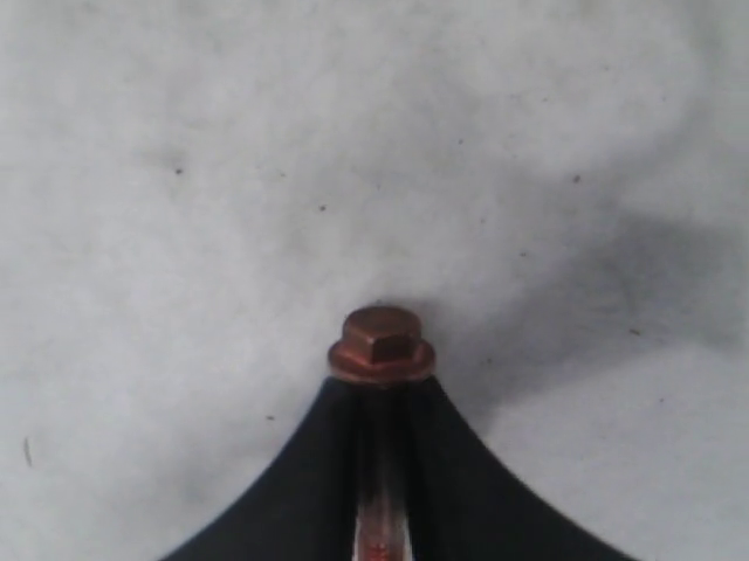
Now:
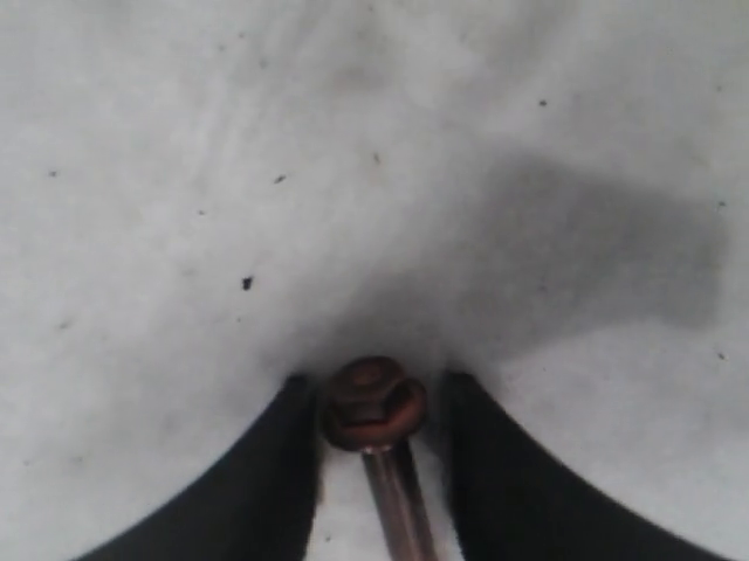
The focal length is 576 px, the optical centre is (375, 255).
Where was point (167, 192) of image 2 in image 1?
out of view
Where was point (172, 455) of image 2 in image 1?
[192, 70]
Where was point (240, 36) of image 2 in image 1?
out of view
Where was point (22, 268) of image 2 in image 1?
out of view
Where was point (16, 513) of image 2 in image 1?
[6, 82]
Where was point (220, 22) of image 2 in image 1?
out of view
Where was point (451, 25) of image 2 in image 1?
out of view
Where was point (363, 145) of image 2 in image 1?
out of view
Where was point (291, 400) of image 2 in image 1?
on the gripper
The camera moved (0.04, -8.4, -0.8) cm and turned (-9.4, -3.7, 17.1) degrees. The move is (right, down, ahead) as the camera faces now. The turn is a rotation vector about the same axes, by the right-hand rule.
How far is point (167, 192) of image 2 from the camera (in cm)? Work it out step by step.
Match in image 1: out of view, so can't triangulate
Estimated depth: about 10.1 cm
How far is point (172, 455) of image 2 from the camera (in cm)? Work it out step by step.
Match in image 1: (192, 70)
Lens distortion: small
Corrected for the turn = (192, 70) rotated by (9.4, 3.7, -17.1) degrees = (160, 27)
Shift in y = 27 - 455 = -428 px
Pixels from centre = 27 - 255 = -228 px
Depth = (focal length * move down - pixels from centre * move ahead) / shift = (576 * (-8.4) - (-228) * (-0.8)) / (-428) = (-4838.4 - 182.4) / (-428) = -5020.8 / (-428) = 11.7 cm
